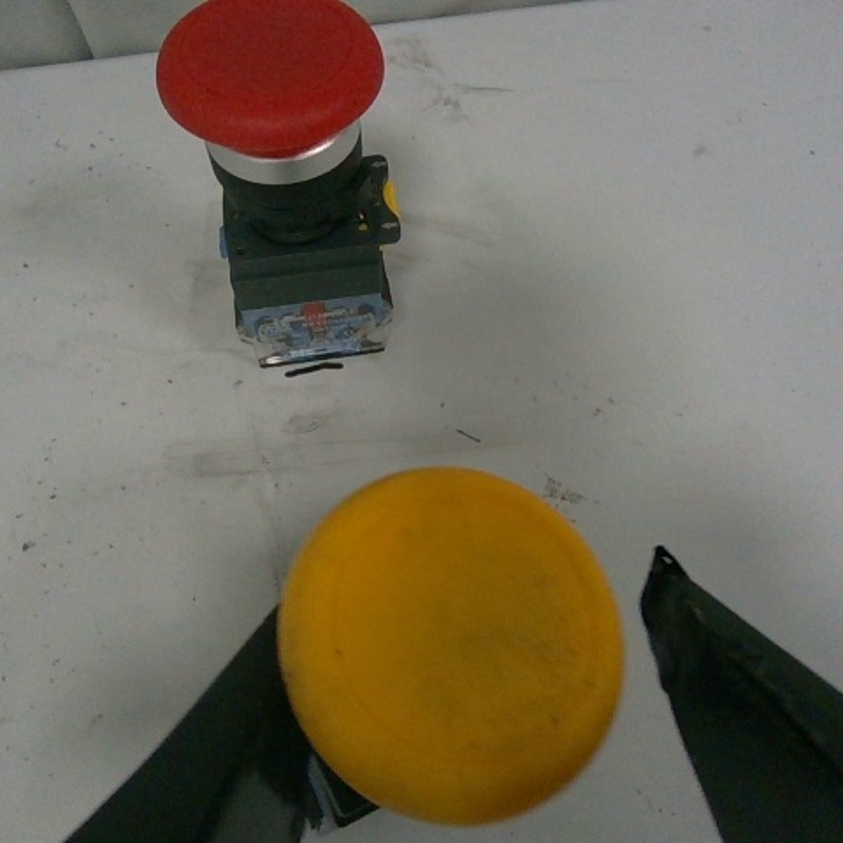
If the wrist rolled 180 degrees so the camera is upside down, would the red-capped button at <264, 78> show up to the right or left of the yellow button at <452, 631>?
Right
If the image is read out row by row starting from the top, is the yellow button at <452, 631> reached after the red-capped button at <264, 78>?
Yes
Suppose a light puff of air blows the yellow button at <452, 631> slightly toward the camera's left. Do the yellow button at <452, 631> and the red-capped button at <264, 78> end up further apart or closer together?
Closer together
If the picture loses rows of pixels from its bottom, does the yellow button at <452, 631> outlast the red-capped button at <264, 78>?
No
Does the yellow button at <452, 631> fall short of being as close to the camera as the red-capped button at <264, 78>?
No
